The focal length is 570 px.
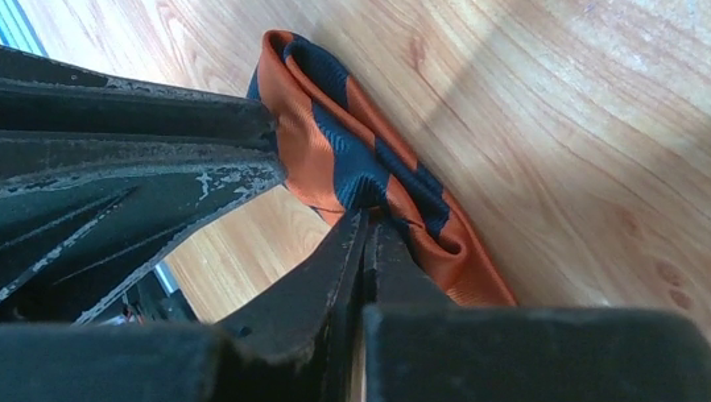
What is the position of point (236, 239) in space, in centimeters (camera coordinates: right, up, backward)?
(-5.2, -1.7, -25.7)

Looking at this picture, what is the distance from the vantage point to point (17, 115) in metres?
0.128

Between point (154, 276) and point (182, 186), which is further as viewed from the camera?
point (154, 276)

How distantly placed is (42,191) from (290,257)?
0.111 meters

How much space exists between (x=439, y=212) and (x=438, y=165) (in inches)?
0.48

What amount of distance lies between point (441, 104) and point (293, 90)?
0.130ft

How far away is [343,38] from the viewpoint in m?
0.151

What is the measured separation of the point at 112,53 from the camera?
0.977 feet

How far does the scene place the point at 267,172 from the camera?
0.145 m

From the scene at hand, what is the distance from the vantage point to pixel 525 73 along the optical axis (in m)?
0.111

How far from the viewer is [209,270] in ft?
0.987

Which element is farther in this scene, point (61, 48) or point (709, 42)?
point (61, 48)

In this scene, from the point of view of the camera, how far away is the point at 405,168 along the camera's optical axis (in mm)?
141

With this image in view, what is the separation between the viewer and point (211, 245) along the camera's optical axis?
285mm

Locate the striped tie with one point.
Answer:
(329, 148)

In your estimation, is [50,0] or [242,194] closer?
[242,194]

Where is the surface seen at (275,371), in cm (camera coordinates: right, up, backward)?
(-0.6, -1.3, -4.6)

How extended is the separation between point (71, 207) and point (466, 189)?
9.0 cm
